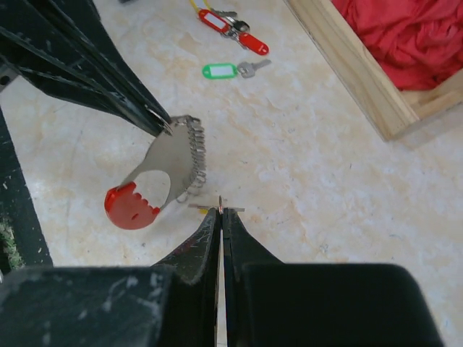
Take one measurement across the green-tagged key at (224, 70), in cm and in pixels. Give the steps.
Actual size ≈ 4.8 cm
Endpoints: (202, 72), (237, 70)
Size in the image = sqrt((237 - 202)^2 + (72 - 70)^2) = 35 px
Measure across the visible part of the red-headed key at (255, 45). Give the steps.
Actual size ≈ 5.0 cm
Endpoints: (238, 35), (268, 52)
Size in the image = sqrt((268 - 238)^2 + (52 - 35)^2) = 34 px
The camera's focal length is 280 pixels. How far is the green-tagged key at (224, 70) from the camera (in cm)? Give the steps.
Depth = focal length * actual size / size in the image = 280 * 4.8 / 35 = 38.4 cm
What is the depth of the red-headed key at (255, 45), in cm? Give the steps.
Depth = focal length * actual size / size in the image = 280 * 5.0 / 34 = 41.2 cm
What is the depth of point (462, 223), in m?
0.37
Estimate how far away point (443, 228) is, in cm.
36.5
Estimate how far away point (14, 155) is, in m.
0.32
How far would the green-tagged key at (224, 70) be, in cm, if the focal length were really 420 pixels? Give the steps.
Depth = focal length * actual size / size in the image = 420 * 4.8 / 35 = 57.6 cm
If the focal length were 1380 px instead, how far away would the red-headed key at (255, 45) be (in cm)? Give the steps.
Depth = focal length * actual size / size in the image = 1380 * 5.0 / 34 = 202.9 cm
